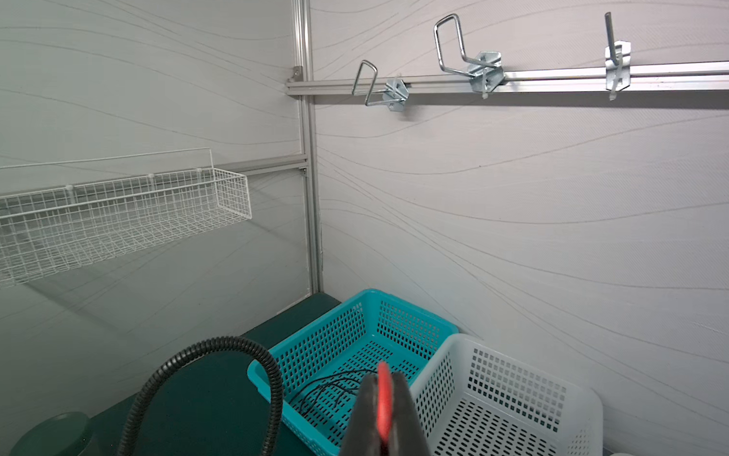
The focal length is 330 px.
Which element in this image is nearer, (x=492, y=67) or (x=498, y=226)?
(x=492, y=67)

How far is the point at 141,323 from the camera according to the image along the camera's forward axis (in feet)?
2.374

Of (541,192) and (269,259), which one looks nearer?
(541,192)

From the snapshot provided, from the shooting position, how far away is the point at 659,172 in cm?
42.0

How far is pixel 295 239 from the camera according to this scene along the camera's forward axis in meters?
0.971

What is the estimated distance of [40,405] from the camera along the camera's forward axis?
636 millimetres

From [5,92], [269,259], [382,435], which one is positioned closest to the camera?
[382,435]

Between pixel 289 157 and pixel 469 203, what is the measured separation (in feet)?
1.615

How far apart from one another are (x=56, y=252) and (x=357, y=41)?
680mm

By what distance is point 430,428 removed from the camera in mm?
579

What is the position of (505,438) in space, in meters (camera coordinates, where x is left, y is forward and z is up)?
(-0.247, 0.576, -0.340)

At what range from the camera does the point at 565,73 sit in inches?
16.73

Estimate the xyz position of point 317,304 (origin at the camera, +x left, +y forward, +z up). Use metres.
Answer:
(0.131, 0.991, -0.208)

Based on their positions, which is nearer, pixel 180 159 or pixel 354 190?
pixel 180 159

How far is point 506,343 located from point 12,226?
2.841ft

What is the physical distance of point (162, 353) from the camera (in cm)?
77.2

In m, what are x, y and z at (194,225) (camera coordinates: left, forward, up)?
(0.372, 0.747, 0.008)

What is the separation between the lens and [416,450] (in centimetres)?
6.8

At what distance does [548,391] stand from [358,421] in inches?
24.90

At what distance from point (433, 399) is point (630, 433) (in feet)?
1.081

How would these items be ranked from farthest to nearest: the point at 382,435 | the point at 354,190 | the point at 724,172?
the point at 354,190
the point at 724,172
the point at 382,435

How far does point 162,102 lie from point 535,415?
2.930 feet

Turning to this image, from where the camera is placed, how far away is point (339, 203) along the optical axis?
90.1 cm
